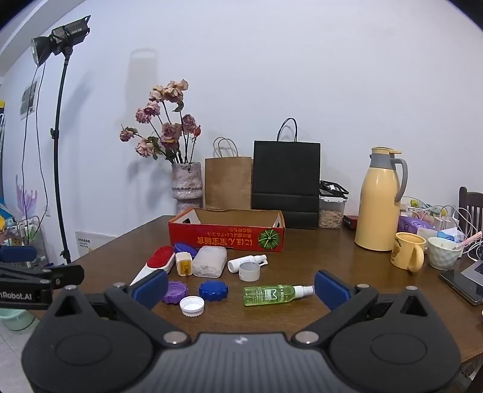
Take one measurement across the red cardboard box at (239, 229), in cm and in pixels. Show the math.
Actual size ≈ 33.2 cm
Opposite edges: (168, 227), (284, 231)
Size in the image = sqrt((284 - 168)^2 + (231 - 227)^2) = 116 px
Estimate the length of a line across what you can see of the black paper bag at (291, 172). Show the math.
Actual size ≈ 25.6 cm
Opposite edges: (252, 171), (319, 173)
Size in the image = sqrt((319 - 252)^2 + (173 - 171)^2) = 67 px
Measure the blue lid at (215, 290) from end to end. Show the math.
Actual size ≈ 5.3 cm
Opposite edges: (199, 290), (228, 290)
Size in the image = 228 - 199 = 29 px
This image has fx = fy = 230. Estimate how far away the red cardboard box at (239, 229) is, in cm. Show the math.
Distance from the camera = focal length * actual size / size in the image = 230 * 33.2 / 116 = 65.8 cm
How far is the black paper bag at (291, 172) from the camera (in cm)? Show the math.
Distance from the camera = focal length * actual size / size in the image = 230 * 25.6 / 67 = 87.9 cm
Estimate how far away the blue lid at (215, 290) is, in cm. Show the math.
Distance from the camera = focal length * actual size / size in the image = 230 * 5.3 / 29 = 42.0 cm
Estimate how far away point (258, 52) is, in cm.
82.4
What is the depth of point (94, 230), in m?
1.205
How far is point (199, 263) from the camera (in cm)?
47.1
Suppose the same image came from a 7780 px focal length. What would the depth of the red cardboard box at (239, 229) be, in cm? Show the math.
Distance from the camera = focal length * actual size / size in the image = 7780 * 33.2 / 116 = 2226.7 cm
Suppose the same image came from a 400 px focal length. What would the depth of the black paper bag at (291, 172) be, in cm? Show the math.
Distance from the camera = focal length * actual size / size in the image = 400 * 25.6 / 67 = 152.8 cm
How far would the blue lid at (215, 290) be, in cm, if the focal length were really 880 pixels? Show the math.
Distance from the camera = focal length * actual size / size in the image = 880 * 5.3 / 29 = 160.8 cm
